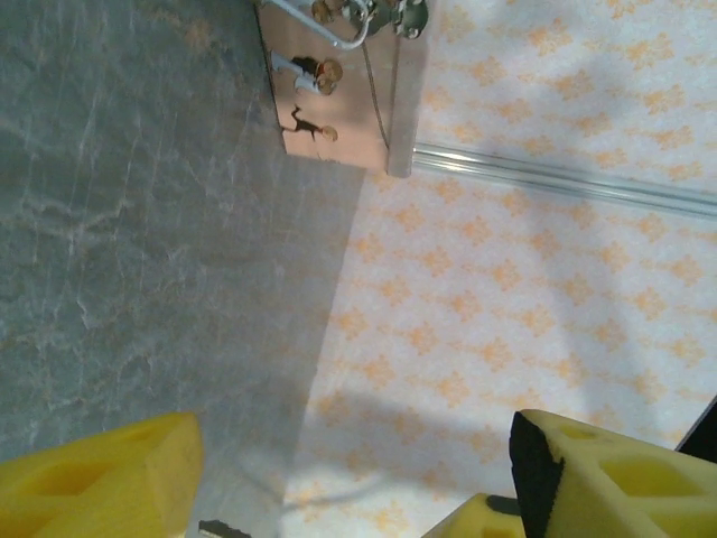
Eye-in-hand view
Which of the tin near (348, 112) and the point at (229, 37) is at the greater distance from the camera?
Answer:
tin near (348, 112)
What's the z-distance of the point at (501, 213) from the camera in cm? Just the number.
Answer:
80.7
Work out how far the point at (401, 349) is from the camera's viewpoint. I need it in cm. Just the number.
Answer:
73.7
